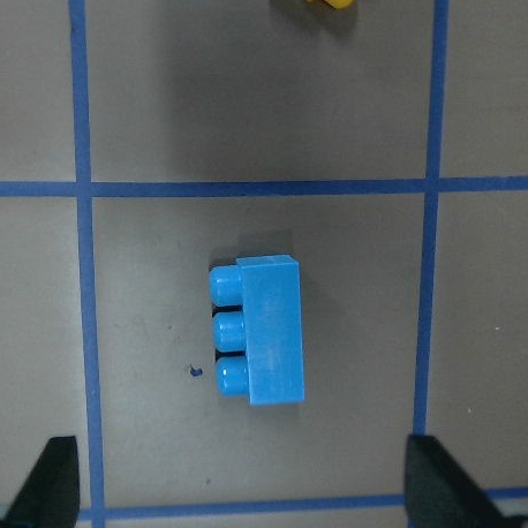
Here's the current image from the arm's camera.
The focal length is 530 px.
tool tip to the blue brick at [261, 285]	18.3 cm
